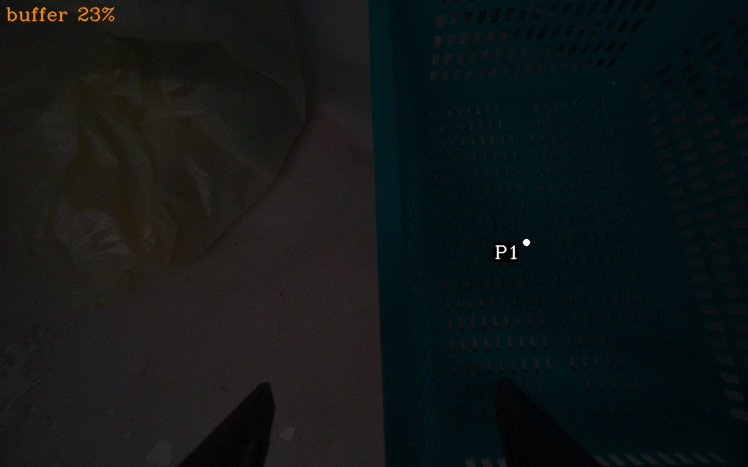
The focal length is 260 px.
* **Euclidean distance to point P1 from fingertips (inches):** 7.2
